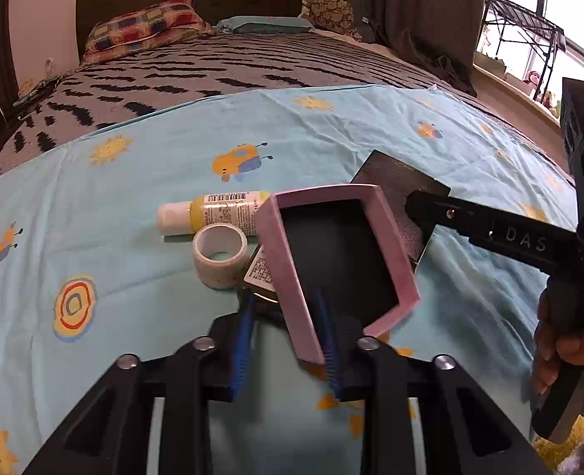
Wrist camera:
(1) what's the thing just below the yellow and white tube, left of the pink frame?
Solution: it's a small white ring that looks like a roll of tape.
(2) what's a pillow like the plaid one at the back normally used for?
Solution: resting your head on
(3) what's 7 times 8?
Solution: 56
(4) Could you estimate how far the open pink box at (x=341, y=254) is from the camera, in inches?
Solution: about 5.4 in
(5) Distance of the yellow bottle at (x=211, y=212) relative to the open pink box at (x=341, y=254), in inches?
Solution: about 3.4 in
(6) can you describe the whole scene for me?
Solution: a few small items are bunched together on a light blue sheet with cartoon prints, including a pink-edged thing with a black middle. dark gripper fingers reach in from the bottom, and a hand holds a black device on the right. behind them there's a striped animal-print blanket and some pillows.
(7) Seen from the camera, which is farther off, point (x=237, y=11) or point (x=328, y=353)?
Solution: point (x=237, y=11)
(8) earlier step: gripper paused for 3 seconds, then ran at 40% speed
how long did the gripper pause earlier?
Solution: 3 seconds
